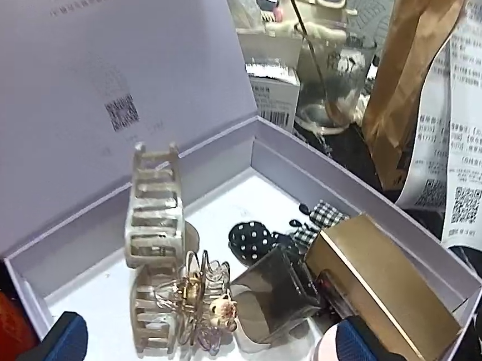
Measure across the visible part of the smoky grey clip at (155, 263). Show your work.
True size ≈ 11.8 cm
Edge pixels: (155, 152), (155, 346)
Size in the image = 346 - 152 = 194 px
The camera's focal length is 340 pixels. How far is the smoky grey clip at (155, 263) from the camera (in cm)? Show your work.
Distance = focal length · true size / size in the image = 340 · 11.8 / 194 = 20.7 cm
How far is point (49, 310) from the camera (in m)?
0.218
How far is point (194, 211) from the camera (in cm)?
27.8
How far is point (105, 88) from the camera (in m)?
0.193
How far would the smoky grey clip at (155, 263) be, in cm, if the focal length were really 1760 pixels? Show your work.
Distance = focal length · true size / size in the image = 1760 · 11.8 / 194 = 107.1 cm
